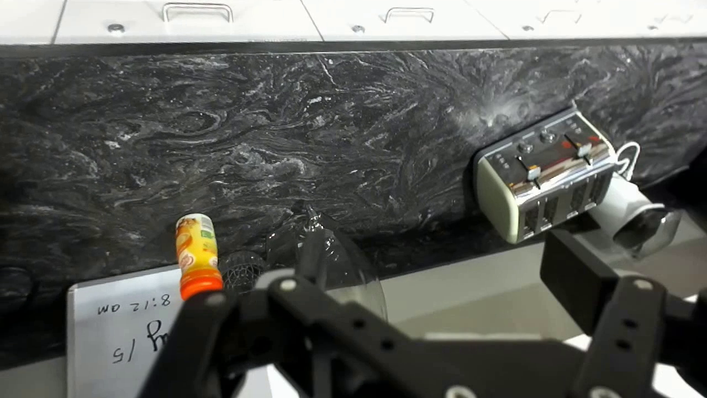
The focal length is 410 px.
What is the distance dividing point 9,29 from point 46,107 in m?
0.107

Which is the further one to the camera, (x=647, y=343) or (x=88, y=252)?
(x=88, y=252)

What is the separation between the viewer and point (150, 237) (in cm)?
85.1

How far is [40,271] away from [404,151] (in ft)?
2.596

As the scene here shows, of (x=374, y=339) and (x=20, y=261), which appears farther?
(x=20, y=261)

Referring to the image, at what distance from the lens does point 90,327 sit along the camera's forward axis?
0.832m

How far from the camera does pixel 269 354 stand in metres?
0.115

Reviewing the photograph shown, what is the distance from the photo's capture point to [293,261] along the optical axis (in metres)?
0.981

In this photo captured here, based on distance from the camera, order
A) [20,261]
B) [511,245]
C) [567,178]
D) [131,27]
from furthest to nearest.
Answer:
[511,245] > [567,178] > [20,261] > [131,27]

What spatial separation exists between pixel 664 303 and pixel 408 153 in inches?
32.91

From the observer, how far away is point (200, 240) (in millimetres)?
805

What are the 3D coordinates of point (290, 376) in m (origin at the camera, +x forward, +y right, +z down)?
(0.110, -0.018, 0.048)

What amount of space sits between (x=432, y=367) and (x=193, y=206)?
830mm

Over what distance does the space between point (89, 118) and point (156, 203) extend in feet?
0.695

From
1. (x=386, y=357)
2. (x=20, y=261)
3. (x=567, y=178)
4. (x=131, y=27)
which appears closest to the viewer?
(x=386, y=357)

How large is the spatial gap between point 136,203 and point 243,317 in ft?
2.535

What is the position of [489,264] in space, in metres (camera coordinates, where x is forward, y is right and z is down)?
(1.217, 0.399, 0.194)

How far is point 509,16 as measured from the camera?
2.751 ft

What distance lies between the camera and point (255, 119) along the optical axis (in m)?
0.730

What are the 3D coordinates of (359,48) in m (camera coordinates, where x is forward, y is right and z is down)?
(0.699, 0.004, -0.260)

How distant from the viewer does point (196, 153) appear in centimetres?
74.0

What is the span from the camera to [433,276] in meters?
1.154

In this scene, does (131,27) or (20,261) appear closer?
(131,27)
